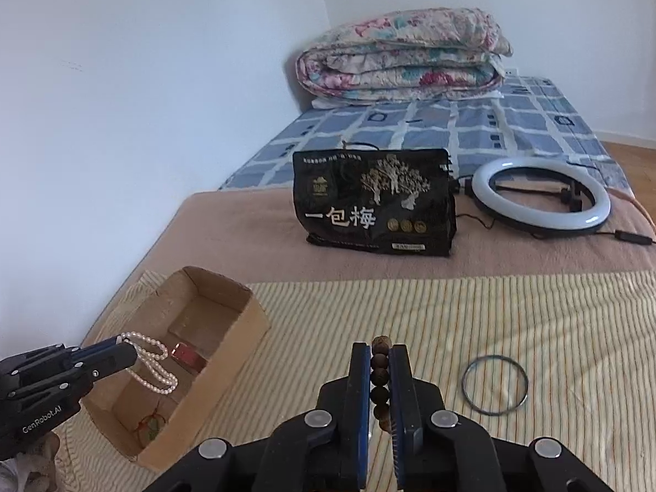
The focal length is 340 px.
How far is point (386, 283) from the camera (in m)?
0.442
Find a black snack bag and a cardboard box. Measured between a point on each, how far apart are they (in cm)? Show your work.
Black snack bag: at (371, 201), depth ~ 46.9 cm
Cardboard box: at (200, 307), depth ~ 45.9 cm
Gap in the image plane ~ 29.9 cm
Depth gap = 46.9 - 45.9 = 1.0 cm
Total distance = sqrt(gap in the image plane**2 + depth gap**2) = sqrt(29.9**2 + 1.0**2) = 29.9 cm
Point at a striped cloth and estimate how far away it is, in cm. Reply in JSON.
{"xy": [610, 349], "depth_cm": 30.5}
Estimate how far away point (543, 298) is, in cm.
37.9
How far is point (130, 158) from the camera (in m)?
0.553
